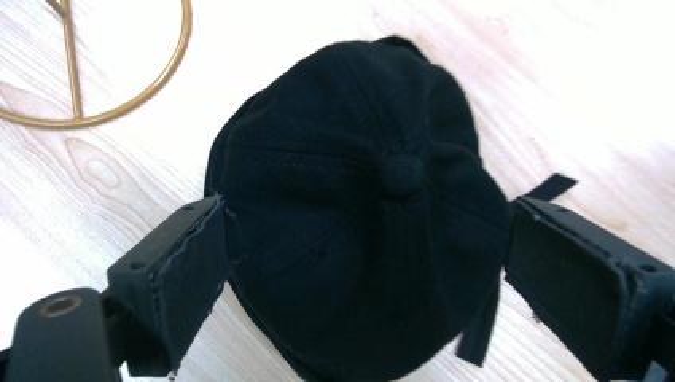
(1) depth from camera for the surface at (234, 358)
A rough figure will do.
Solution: 215mm
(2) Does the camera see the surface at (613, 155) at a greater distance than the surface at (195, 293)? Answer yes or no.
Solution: yes
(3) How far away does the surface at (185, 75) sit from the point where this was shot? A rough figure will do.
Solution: 237mm
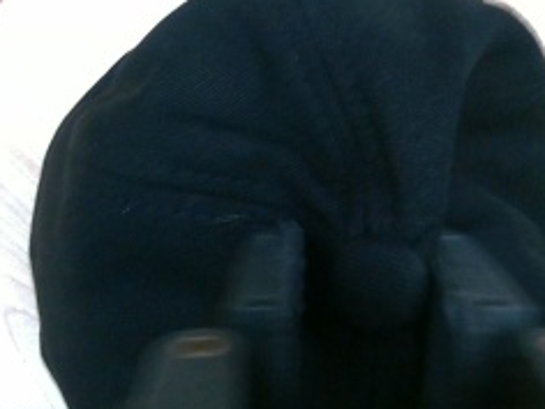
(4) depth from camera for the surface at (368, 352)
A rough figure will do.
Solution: 87mm
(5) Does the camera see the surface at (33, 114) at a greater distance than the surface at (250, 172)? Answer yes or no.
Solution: yes
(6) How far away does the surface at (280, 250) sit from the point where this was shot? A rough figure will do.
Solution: 91mm
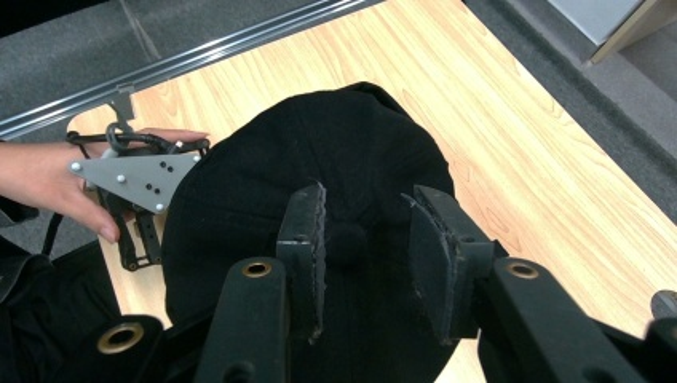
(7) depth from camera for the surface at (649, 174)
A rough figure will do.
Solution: 1154mm
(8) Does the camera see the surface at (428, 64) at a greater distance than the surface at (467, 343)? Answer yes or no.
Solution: yes
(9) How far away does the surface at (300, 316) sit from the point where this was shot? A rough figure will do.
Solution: 78mm
